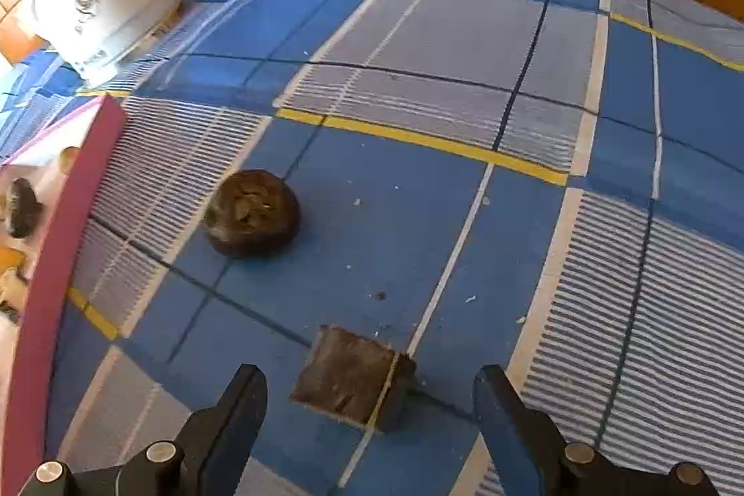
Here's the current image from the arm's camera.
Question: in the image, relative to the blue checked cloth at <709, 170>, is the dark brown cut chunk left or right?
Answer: Left

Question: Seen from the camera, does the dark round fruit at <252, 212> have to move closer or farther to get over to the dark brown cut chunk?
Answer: Closer

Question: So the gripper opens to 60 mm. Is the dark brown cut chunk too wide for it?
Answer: No

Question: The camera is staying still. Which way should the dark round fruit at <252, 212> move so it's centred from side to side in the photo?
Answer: Right

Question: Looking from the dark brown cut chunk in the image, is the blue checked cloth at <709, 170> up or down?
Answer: Up

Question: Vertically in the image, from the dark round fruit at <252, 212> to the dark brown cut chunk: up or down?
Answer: Down

